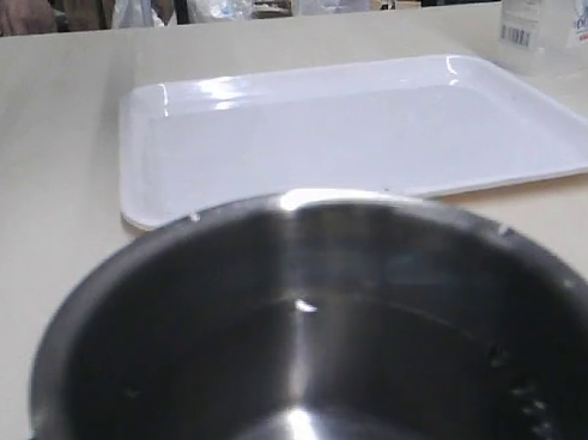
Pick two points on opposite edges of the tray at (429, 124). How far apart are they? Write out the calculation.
True size ≈ 26.3 cm
Opposite edges: (121, 159), (569, 108)
Size in pixels = √((569 - 121)² + (159 - 108)²) = 451 px
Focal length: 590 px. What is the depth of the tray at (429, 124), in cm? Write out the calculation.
Distance = focal length · true size / size in pixels = 590 · 26.3 / 451 = 34.4 cm
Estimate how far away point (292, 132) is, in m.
0.36
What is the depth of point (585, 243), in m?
0.26
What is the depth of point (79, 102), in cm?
41.0
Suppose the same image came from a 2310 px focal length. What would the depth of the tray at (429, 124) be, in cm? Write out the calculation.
Distance = focal length · true size / size in pixels = 2310 · 26.3 / 451 = 134.7 cm
